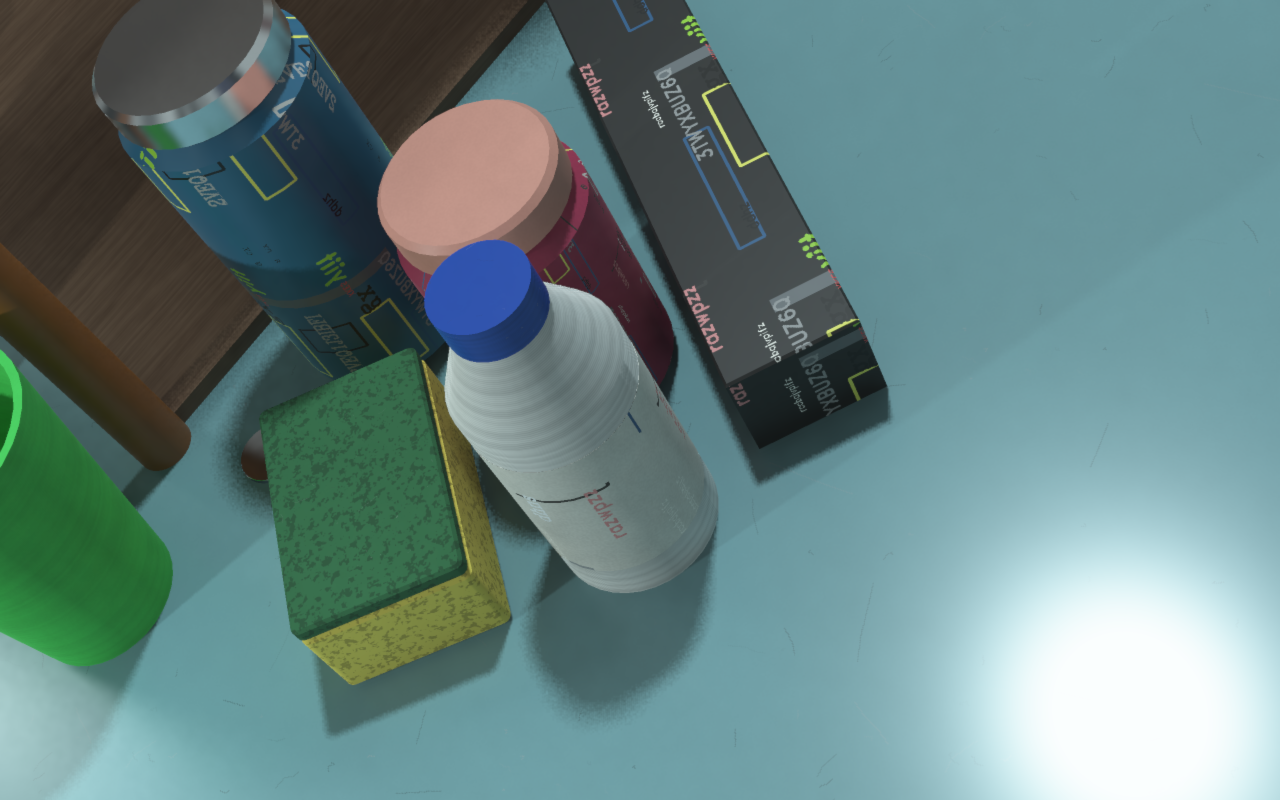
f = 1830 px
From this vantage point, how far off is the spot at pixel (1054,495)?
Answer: 20.8 inches.
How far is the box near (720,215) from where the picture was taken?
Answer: 22.7 inches.
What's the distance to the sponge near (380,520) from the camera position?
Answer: 21.8 inches.
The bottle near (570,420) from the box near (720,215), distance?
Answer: 4.7 inches.
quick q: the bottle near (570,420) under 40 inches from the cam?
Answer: Yes.
